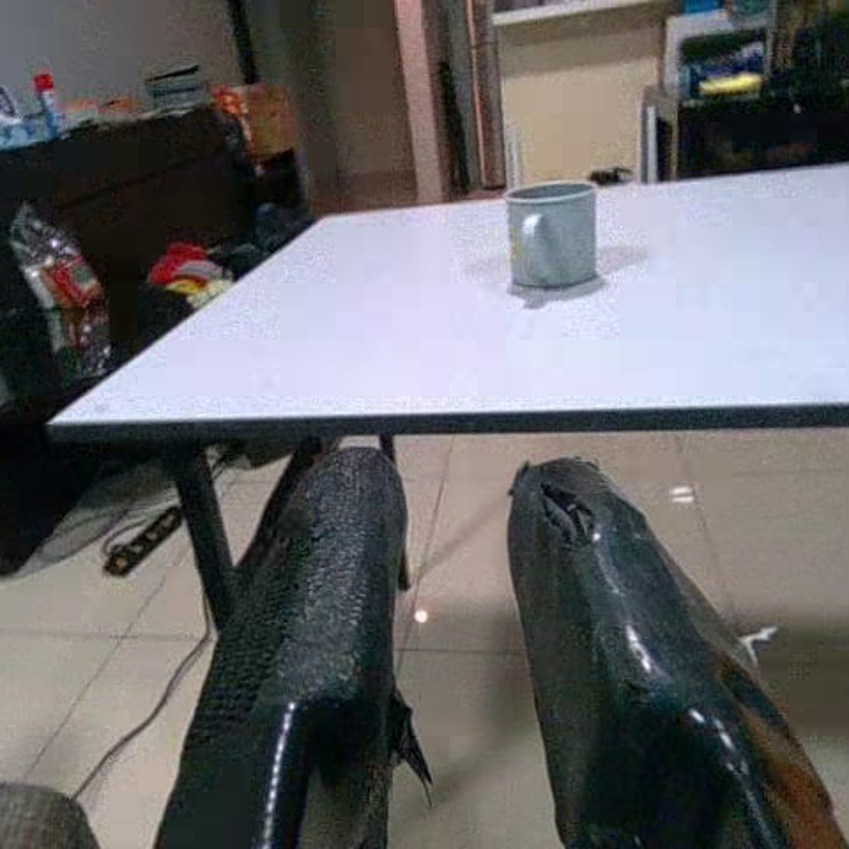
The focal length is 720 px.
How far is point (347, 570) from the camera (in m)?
0.068
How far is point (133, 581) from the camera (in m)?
1.375
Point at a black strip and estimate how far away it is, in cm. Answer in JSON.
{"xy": [846, 414], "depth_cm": 40.9}
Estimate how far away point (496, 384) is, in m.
0.498
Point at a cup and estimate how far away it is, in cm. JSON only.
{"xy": [552, 216], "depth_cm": 60.5}
